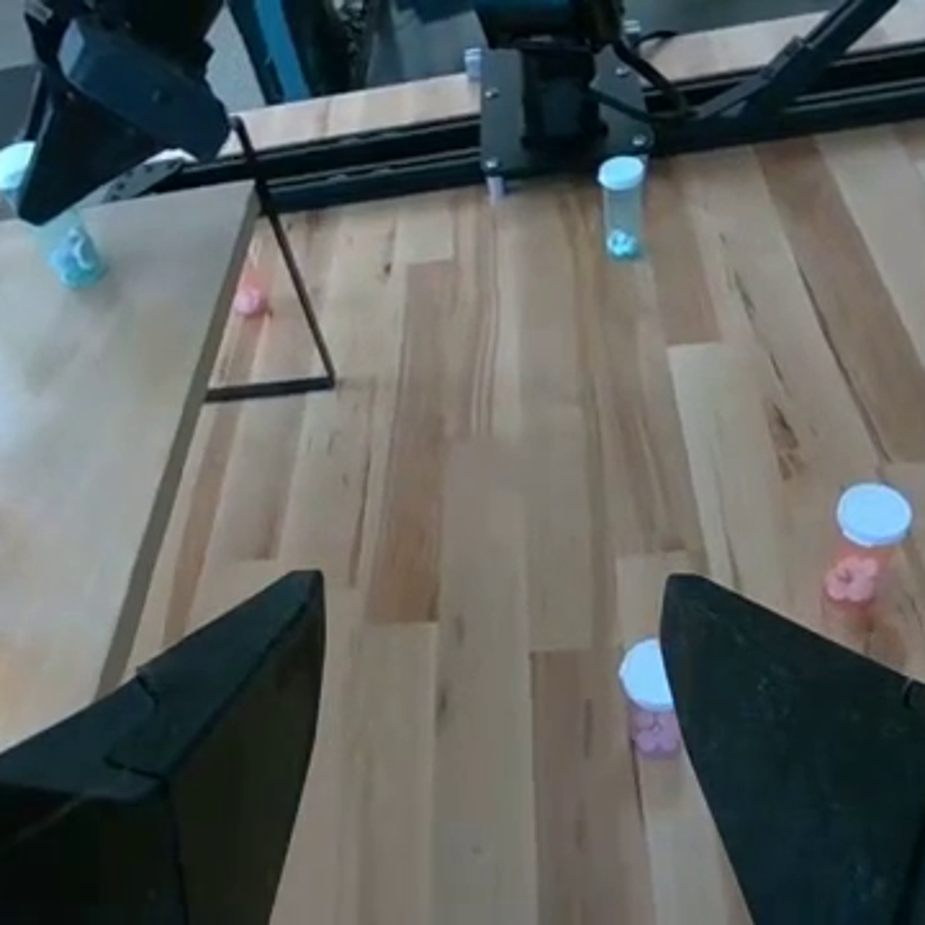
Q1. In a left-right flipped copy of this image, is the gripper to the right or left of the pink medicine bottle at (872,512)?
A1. Right

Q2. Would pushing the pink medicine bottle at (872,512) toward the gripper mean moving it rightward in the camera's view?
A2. No

